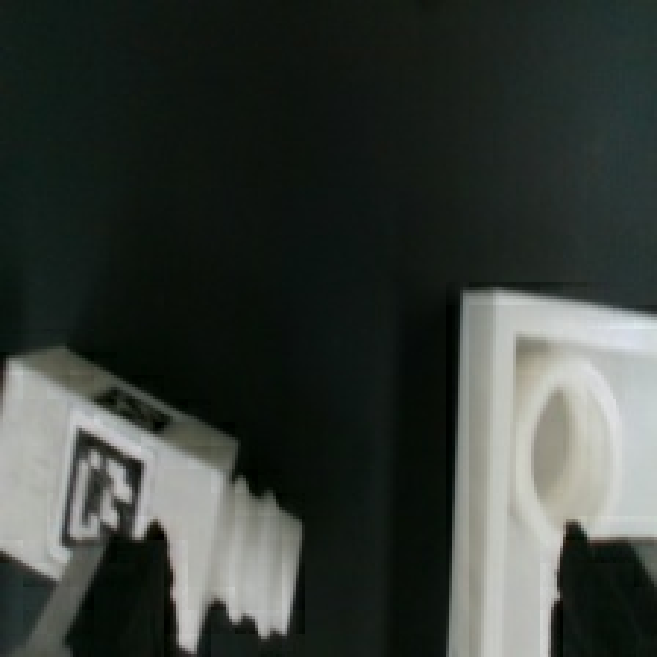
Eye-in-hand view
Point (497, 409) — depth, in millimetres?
147 millimetres

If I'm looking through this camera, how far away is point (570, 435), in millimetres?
170 millimetres

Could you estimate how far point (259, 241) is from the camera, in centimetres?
16.5 centimetres

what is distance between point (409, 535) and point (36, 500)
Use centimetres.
12.1 centimetres

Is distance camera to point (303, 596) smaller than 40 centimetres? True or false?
true

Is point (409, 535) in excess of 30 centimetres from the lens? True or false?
false

